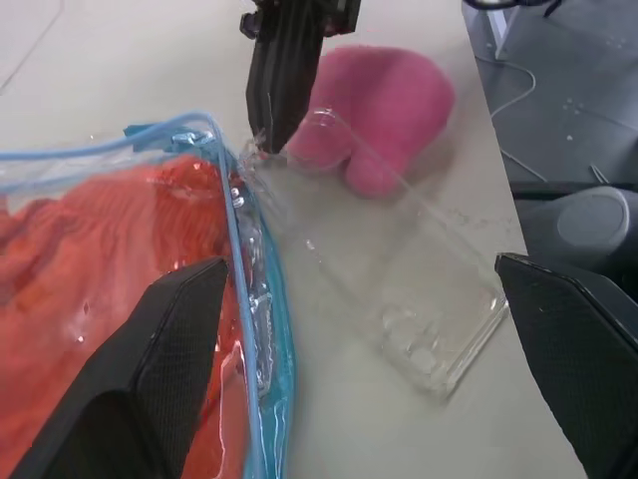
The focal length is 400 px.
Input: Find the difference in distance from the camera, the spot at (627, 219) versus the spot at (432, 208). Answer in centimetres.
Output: 13.3 centimetres
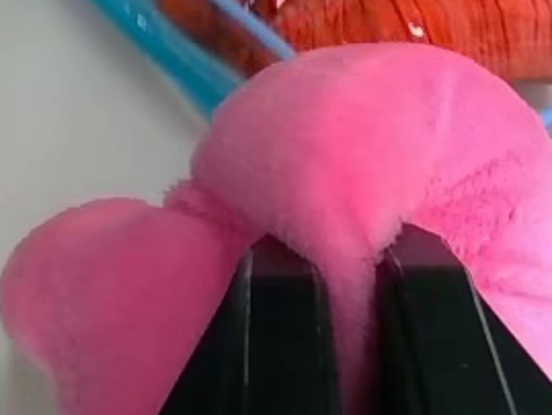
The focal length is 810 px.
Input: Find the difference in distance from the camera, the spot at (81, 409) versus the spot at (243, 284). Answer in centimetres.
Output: 2.4 centimetres
